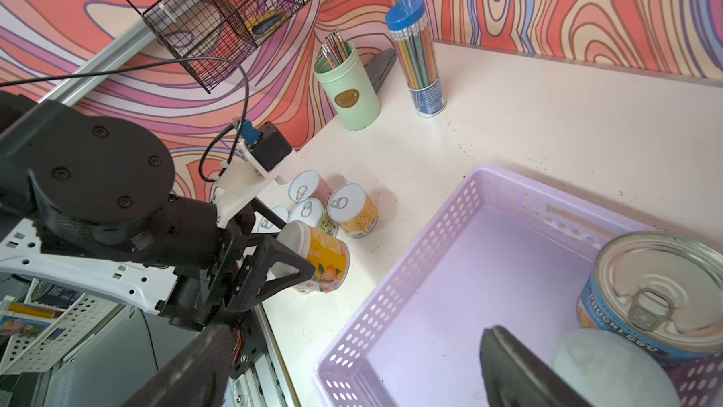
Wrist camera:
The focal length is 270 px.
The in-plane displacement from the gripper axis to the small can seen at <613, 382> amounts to 20 cm right and 13 cm down.
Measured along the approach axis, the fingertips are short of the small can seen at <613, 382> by 7 cm.
